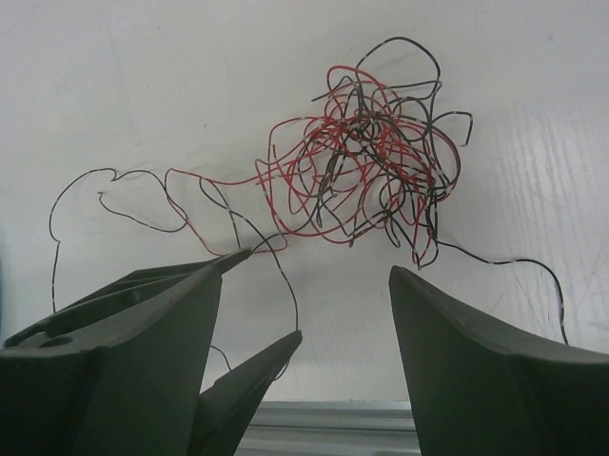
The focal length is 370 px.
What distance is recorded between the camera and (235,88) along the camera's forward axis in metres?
0.329

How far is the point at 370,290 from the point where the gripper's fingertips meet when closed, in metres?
0.163

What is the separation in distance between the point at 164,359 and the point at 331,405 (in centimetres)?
27.1

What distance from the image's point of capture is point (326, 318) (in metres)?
0.317

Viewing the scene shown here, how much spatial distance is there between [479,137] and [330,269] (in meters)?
0.149

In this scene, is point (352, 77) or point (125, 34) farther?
point (125, 34)

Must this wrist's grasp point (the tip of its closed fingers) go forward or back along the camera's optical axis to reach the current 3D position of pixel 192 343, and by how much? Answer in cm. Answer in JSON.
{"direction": "back", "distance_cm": 3.7}

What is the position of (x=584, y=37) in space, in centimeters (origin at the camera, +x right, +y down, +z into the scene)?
(17.3, -11.7, 23.2)

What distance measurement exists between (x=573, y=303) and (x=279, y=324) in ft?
0.738

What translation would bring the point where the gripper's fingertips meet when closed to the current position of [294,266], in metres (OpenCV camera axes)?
(-0.009, 0.017, 0.174)

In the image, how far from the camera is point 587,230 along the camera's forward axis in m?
0.242

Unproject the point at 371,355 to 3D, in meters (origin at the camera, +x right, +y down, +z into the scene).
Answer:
(0.053, 0.107, 0.306)

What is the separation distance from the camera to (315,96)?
0.987 feet

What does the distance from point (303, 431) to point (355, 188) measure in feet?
0.750

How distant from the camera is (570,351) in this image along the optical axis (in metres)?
0.068

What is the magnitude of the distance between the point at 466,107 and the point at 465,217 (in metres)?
0.077

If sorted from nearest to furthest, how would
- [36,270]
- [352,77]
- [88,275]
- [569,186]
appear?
[569,186] < [352,77] < [88,275] < [36,270]

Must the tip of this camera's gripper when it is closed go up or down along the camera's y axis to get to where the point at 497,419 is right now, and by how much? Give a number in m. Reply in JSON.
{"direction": "down", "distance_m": 0.018}

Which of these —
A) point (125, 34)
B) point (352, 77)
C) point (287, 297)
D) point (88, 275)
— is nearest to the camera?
point (352, 77)

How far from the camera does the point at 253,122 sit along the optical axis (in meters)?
0.325

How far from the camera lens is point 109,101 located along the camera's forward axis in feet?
1.275

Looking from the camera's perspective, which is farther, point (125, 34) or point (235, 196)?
point (125, 34)

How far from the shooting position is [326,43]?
295 millimetres

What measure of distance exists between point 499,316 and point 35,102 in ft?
1.745

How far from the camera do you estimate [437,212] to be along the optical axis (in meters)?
0.272

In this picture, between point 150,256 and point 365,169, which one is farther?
point 150,256

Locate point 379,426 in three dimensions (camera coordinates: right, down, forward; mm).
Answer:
(61, 168, 310)
